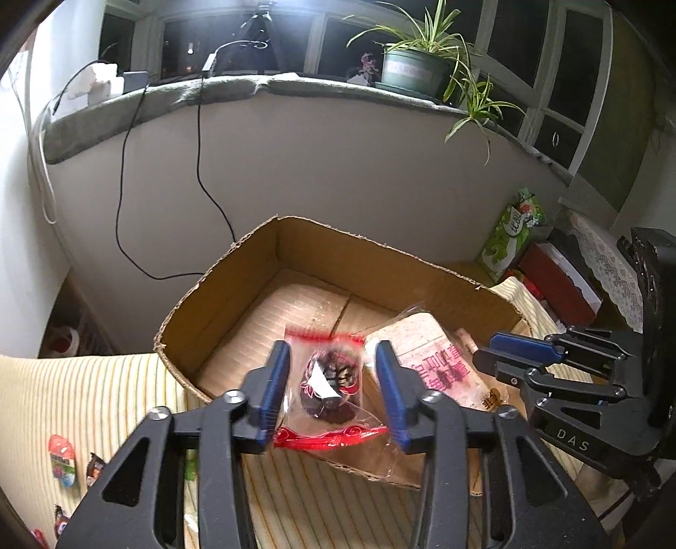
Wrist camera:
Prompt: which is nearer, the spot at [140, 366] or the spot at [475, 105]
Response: The spot at [140, 366]

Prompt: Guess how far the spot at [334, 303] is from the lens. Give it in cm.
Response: 24.1 cm

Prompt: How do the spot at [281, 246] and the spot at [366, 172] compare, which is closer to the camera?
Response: The spot at [281, 246]

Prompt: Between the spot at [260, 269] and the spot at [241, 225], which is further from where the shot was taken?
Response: The spot at [241, 225]

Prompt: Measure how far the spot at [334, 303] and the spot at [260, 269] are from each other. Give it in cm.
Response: 7.6 cm

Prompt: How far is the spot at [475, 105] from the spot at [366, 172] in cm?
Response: 23.8 cm

